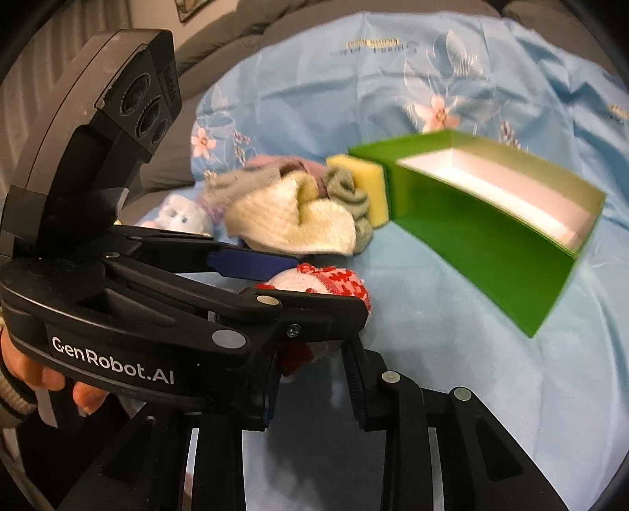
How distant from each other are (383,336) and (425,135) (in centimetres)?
32.1

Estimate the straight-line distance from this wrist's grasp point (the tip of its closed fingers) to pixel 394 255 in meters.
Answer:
0.094

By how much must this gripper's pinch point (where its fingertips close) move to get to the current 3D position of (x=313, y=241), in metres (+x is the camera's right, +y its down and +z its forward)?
(-0.001, -0.054, 0.034)

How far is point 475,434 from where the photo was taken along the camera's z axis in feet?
0.147

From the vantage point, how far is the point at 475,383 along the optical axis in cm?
9.2

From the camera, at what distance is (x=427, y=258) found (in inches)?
6.76

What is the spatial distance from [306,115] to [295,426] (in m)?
0.498

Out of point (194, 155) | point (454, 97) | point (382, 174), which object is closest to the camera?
point (382, 174)

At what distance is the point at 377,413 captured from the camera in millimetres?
61

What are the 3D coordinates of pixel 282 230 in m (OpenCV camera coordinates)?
(-0.021, -0.027, 0.173)

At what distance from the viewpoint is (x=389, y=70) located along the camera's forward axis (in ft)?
0.979

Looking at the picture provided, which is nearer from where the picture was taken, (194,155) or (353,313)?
(353,313)

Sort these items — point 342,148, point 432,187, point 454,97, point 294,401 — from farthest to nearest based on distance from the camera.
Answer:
point 342,148 → point 454,97 → point 432,187 → point 294,401

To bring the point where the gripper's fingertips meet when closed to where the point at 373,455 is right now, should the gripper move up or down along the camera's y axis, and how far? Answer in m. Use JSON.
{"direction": "down", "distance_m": 0.044}

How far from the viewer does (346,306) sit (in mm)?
90

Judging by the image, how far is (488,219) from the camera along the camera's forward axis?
4.52 inches

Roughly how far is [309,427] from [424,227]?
0.166 m

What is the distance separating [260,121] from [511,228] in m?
0.546

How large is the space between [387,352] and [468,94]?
0.385m

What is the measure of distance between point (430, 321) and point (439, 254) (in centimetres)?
6.8

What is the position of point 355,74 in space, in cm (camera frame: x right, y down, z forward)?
(7.7, -34.7, 32.7)

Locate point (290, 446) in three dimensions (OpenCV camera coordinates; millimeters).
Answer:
(-10, 81, 88)

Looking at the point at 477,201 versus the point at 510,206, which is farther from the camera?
the point at 510,206

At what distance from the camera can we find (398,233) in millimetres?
205

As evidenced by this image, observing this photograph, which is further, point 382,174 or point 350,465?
point 382,174

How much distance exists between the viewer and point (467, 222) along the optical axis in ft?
0.438

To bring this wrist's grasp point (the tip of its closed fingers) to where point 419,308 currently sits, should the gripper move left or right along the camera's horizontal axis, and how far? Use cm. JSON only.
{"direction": "right", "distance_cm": 6.5}
